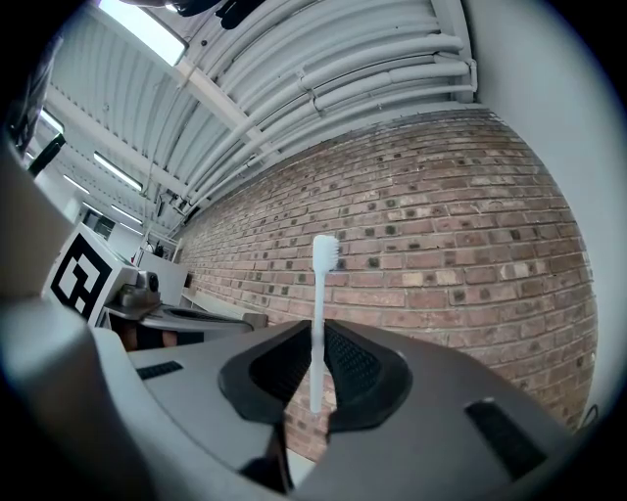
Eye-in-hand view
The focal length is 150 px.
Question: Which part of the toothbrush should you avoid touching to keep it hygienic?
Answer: The bristles on its head

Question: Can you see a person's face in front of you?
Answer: No, there's no face in view.

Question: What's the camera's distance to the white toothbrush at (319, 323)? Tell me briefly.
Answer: The depth at the white toothbrush at (319, 323) is 10.9 cm.

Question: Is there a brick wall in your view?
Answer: Yes, there is

